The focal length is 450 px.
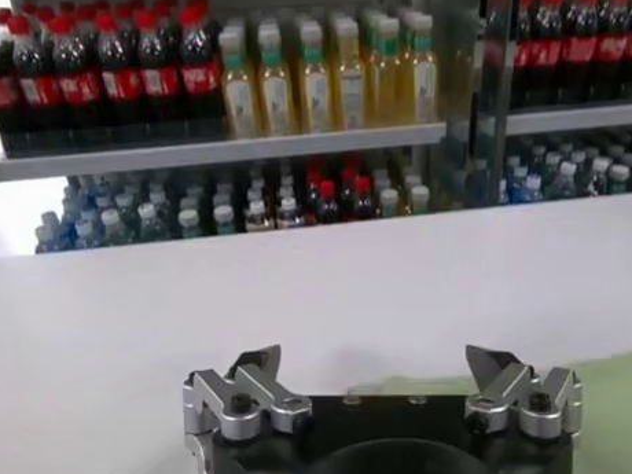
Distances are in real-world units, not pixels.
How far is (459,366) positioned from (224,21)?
3.381ft

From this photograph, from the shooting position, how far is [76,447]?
0.795 feet

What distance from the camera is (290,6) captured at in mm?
1102

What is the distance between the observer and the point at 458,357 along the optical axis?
272mm

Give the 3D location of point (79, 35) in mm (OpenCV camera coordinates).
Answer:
(-417, -356, 830)

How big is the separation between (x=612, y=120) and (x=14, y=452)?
1.12m

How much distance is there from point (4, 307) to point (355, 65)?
71.6cm

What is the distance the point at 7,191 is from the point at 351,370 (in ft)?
5.42

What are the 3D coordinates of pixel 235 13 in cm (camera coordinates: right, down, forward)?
(-18.9, -53.2, 109.2)

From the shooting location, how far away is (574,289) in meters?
0.32

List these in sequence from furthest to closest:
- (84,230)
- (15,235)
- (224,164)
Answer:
1. (15,235)
2. (224,164)
3. (84,230)

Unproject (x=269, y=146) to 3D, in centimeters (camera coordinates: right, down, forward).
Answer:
(-8.9, -17.9, 90.8)

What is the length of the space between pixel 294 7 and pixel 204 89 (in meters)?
0.39

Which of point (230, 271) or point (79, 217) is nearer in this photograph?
point (230, 271)

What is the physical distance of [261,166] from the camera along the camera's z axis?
1170 mm

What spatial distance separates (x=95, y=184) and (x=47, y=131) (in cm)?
25.6

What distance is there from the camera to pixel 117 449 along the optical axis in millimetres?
238

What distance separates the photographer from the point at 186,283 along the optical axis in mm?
361

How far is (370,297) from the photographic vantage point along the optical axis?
0.33m

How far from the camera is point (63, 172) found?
91.1cm

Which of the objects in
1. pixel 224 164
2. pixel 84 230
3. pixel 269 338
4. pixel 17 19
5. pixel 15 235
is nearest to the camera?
pixel 269 338

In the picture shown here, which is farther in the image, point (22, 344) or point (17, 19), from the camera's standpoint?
point (17, 19)
